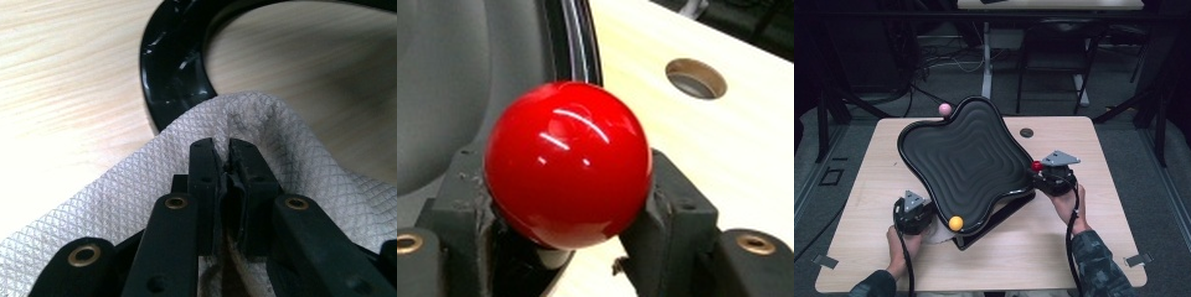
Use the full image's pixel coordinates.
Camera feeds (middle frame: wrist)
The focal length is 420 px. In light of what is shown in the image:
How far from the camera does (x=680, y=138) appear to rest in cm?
30.3

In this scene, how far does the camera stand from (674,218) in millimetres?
80

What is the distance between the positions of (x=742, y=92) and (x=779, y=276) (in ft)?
1.012

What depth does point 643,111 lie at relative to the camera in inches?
12.33

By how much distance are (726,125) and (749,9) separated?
1.690 m

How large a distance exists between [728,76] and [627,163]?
307mm

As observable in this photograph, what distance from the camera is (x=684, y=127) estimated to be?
1.024 feet

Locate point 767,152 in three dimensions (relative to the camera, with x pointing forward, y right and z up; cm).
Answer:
(31.7, 11.6, -0.3)

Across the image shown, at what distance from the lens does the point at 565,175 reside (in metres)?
0.078

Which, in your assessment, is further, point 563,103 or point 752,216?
point 752,216

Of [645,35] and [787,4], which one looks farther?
[787,4]

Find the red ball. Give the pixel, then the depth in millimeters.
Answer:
(567, 162), 79 millimeters

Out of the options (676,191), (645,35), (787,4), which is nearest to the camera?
(676,191)

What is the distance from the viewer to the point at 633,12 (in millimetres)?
401

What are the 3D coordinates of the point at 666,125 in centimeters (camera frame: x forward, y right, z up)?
(30.9, 4.8, 1.6)

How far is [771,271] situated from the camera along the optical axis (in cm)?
6.9

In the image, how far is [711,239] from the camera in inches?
3.21

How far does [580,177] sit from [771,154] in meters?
0.267
